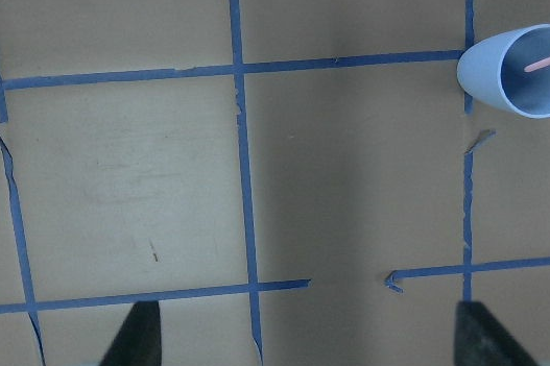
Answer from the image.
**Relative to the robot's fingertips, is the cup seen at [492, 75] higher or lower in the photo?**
higher

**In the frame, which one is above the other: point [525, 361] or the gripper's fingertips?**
the gripper's fingertips

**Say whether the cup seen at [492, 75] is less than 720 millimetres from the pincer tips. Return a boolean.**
true

